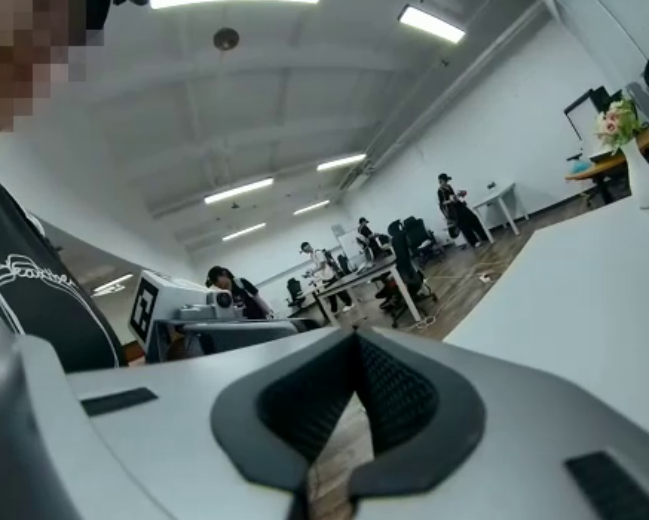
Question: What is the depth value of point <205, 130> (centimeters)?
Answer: That's 317 cm.

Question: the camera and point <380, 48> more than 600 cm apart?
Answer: No.

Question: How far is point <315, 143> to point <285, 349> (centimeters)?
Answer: It's about 537 cm.

